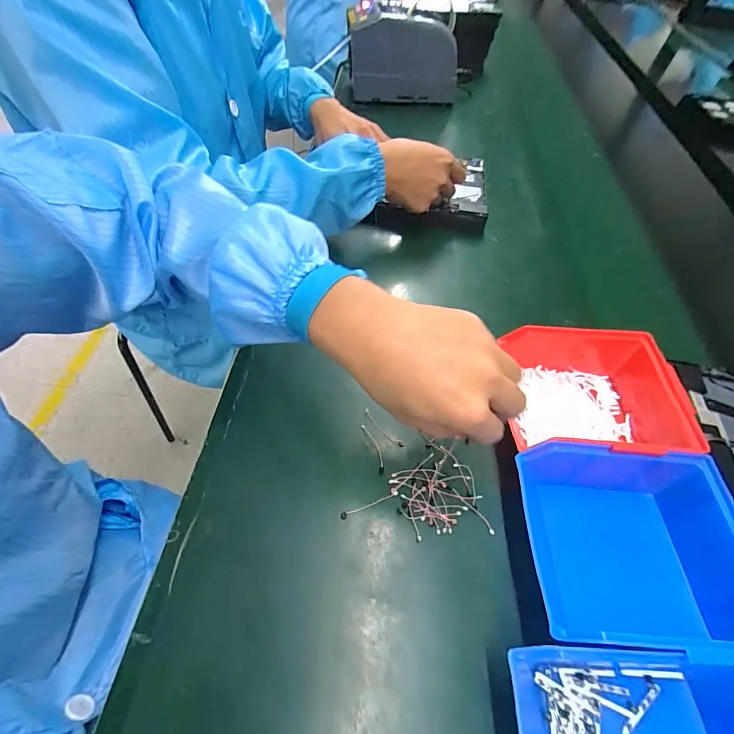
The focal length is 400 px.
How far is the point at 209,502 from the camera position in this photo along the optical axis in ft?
1.047

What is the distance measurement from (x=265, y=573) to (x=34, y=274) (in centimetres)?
24.7

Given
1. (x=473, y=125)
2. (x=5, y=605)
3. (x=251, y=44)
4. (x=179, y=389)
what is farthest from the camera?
(x=179, y=389)

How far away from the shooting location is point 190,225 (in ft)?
0.910

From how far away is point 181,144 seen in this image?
38.5 centimetres

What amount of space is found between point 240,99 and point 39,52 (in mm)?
307

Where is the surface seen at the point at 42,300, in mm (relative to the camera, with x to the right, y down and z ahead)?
(-202, -42, 242)

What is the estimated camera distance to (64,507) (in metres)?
0.316

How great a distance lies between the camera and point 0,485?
0.796 ft

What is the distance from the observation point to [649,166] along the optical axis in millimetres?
1491

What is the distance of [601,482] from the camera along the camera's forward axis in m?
0.339

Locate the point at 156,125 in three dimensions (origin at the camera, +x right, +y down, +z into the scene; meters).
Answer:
(-0.195, -0.224, 0.359)

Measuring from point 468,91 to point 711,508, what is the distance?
2.778ft

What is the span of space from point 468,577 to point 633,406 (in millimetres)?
235

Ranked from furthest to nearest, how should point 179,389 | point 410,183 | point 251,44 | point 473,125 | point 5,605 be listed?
point 179,389 → point 473,125 → point 251,44 → point 410,183 → point 5,605

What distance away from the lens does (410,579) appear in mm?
299

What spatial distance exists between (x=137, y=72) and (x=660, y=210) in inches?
71.24

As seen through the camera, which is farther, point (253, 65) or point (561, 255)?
point (253, 65)

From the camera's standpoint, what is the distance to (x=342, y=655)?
269 millimetres

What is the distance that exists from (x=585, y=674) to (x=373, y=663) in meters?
0.137

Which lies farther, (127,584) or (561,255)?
(561,255)

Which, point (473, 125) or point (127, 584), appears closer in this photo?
point (127, 584)

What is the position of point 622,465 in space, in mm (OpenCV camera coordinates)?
(192, 74, 314)
